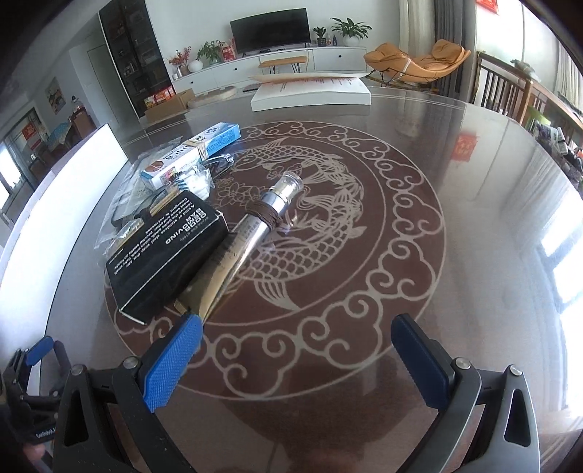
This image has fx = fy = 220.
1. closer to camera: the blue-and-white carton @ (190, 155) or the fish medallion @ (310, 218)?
The fish medallion.
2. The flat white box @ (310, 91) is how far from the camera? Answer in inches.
12.3 inches.
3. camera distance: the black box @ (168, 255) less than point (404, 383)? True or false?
False.
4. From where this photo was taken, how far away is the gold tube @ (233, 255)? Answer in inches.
6.4 inches.
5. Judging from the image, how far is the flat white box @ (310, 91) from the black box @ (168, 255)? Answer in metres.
0.344 metres.
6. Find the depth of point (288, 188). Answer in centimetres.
18.1 centimetres.
